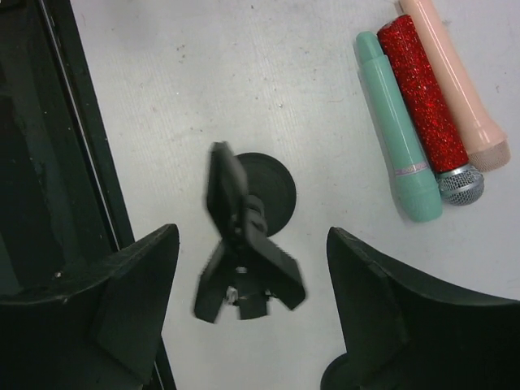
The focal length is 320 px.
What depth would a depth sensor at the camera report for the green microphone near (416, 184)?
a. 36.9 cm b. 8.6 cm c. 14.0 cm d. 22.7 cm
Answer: a
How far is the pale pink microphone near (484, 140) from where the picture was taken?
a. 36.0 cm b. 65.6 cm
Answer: a
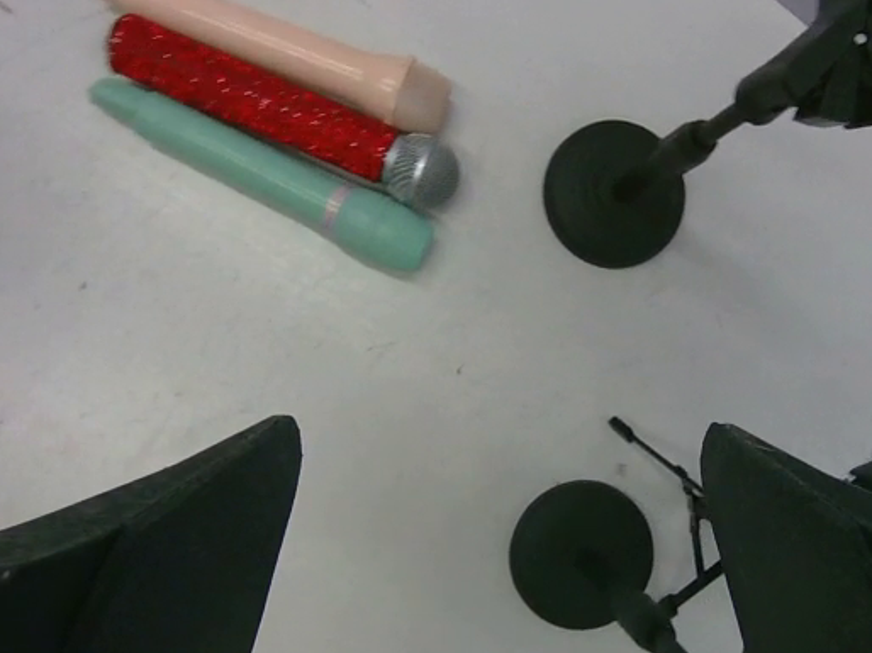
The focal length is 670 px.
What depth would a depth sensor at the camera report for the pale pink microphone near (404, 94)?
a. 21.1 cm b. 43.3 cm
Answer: b
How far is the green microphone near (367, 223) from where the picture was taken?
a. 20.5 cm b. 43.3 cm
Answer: b
